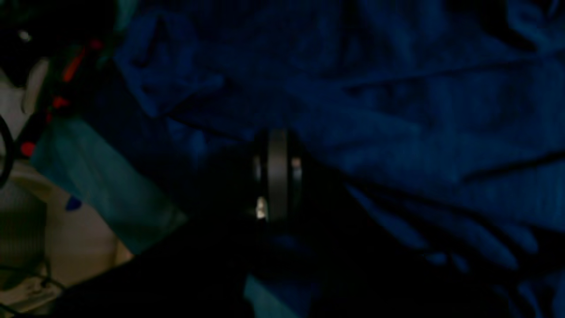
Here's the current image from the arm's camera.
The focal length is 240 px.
What distance separates the spot at column 510, row 22 from the camera in mm?
112 millimeters.
